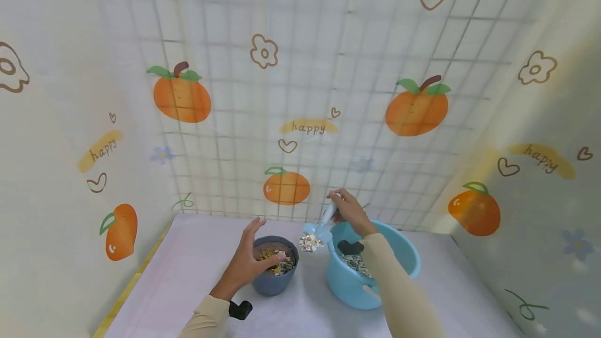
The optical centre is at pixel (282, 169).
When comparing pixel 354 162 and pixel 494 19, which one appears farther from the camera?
pixel 354 162

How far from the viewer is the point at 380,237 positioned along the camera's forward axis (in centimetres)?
47.5

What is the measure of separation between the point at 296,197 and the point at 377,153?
0.303 meters

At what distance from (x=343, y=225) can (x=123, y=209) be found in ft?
1.944

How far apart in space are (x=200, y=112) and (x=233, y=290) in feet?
1.595

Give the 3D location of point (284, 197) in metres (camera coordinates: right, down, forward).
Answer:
(0.006, 0.109, 0.807)

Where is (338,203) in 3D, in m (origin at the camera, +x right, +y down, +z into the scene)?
(0.138, 0.092, 0.574)

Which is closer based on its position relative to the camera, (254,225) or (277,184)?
(254,225)

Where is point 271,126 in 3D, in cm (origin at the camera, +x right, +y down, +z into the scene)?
(-3.2, -13.3, 64.3)

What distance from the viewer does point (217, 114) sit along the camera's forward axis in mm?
637

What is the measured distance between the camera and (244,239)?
525 millimetres

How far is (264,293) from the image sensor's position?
1.978 ft

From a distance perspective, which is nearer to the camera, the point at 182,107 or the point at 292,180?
the point at 182,107

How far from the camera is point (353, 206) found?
21.48 inches

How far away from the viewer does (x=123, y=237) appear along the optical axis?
2.005 feet

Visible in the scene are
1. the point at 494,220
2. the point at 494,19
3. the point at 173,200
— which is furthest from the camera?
the point at 173,200

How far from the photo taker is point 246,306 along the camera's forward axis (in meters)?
0.479

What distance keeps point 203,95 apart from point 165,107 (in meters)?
0.123

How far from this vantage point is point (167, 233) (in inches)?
31.44

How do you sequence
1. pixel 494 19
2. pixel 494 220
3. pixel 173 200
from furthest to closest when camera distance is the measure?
pixel 173 200 → pixel 494 220 → pixel 494 19

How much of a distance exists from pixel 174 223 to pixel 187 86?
539 mm

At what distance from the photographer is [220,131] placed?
0.670 meters

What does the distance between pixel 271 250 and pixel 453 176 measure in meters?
0.597
